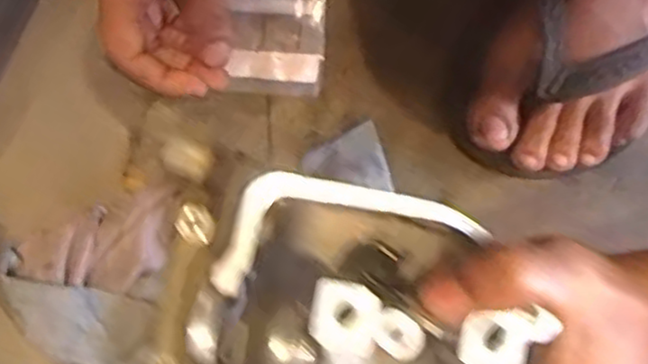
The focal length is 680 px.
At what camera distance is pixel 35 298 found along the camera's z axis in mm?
362

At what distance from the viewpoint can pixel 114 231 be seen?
15.53 inches

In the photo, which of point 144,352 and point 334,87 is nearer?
point 144,352

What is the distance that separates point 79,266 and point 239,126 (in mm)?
131

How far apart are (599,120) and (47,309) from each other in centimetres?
33.4

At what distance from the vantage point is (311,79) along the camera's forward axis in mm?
425

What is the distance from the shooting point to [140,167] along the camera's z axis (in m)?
0.410

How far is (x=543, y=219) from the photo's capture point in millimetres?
454

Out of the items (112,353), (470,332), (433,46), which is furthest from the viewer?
(433,46)

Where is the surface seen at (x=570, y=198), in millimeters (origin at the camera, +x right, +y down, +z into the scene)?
(146, 8, 460)

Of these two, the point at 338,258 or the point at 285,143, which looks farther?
the point at 285,143

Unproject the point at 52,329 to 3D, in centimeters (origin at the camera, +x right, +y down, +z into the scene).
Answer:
(-14.9, 8.2, 36.2)

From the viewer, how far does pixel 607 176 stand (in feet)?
1.522

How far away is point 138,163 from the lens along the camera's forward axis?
0.412 m

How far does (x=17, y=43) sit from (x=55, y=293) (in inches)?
6.60

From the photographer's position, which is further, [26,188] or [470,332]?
[26,188]

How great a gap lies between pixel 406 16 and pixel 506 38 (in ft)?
0.220

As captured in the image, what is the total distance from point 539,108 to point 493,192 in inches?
2.34

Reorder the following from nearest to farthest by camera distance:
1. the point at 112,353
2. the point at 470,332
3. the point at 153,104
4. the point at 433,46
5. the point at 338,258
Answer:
the point at 470,332 → the point at 338,258 → the point at 112,353 → the point at 153,104 → the point at 433,46

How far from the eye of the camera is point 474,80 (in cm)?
46.5

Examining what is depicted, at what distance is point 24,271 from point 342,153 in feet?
0.667

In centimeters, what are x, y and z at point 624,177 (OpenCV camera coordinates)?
(17.8, -0.5, 46.7)

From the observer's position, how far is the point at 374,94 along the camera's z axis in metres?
0.449
